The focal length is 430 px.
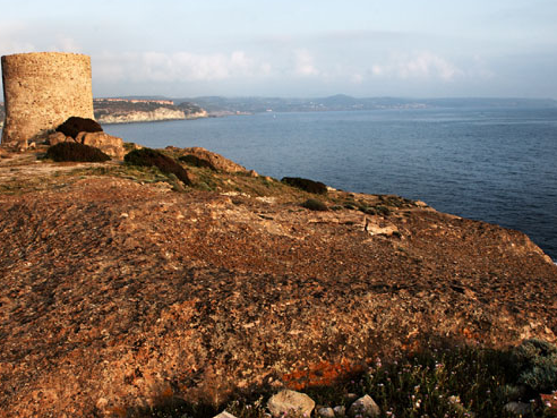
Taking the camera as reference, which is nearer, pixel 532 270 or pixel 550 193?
pixel 532 270

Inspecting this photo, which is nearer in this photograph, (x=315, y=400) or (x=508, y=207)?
(x=315, y=400)

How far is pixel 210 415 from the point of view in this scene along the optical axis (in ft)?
15.6

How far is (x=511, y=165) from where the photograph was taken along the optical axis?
5688 cm

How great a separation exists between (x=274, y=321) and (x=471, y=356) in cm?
269

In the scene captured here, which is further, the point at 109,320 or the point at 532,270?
the point at 532,270

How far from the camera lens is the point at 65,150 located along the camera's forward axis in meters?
19.3

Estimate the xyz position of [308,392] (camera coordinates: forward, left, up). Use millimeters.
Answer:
(5265, -355, -2205)

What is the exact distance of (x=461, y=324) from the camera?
270 inches

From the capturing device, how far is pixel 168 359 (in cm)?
543

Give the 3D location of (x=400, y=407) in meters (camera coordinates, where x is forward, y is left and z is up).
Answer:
(4.86, -1.33, -2.17)

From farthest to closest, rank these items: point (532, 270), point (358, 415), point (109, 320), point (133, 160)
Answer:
1. point (133, 160)
2. point (532, 270)
3. point (109, 320)
4. point (358, 415)

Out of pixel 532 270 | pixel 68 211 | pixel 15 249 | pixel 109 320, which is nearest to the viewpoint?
pixel 109 320

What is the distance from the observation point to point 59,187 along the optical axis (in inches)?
536

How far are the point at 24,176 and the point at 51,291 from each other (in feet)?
36.6

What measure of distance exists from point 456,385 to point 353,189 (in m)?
41.1

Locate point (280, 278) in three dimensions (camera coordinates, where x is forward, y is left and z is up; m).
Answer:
(7.79, -0.02, -1.24)

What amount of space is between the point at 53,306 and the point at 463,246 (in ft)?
40.1

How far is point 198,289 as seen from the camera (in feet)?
22.4

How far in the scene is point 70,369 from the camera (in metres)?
5.00

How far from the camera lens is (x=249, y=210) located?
12.9 m

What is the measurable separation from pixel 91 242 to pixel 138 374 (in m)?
4.31

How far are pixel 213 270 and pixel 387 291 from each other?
10.1 feet
